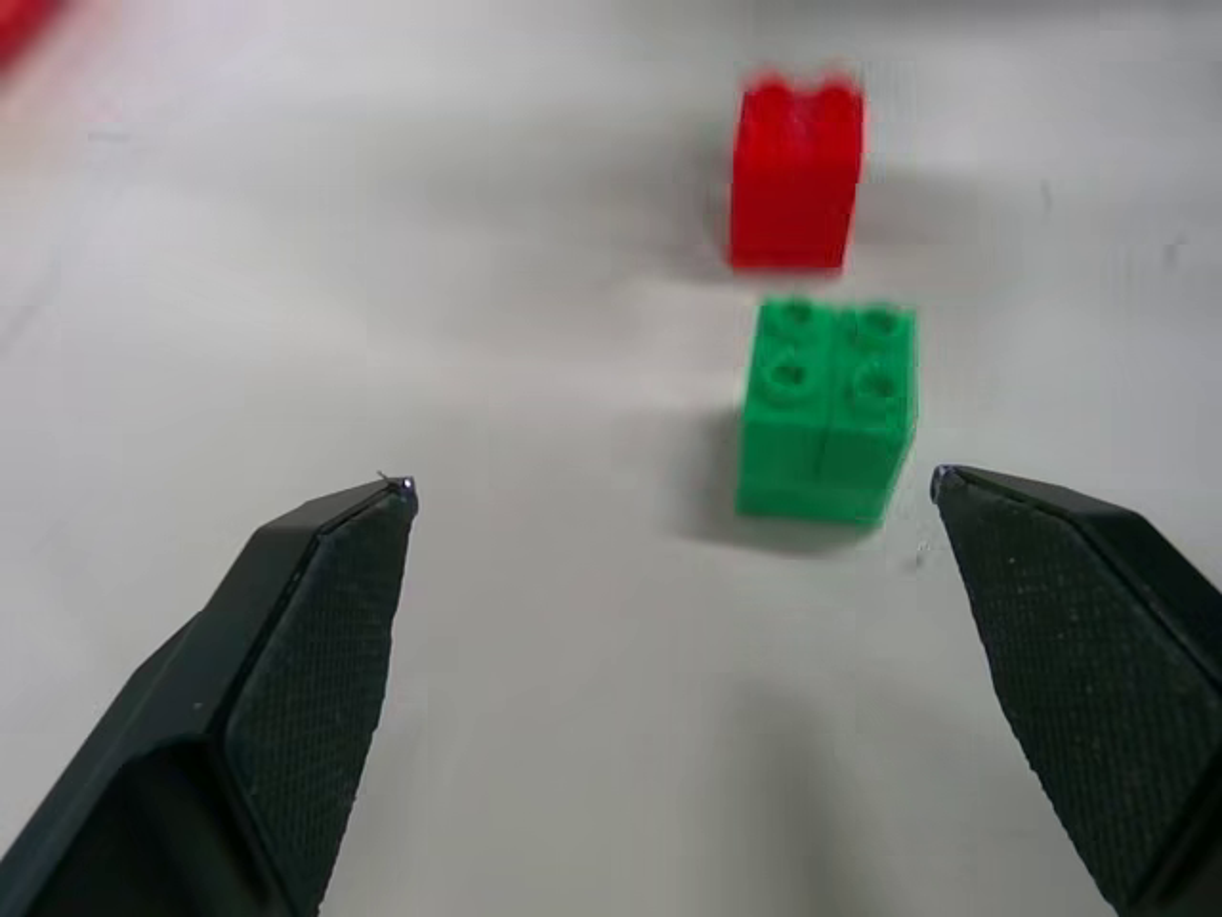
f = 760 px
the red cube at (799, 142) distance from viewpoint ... 175 millimeters
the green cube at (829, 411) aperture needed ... 30 millimeters
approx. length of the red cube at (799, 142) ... 43 millimeters
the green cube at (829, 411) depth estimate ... 137 millimeters
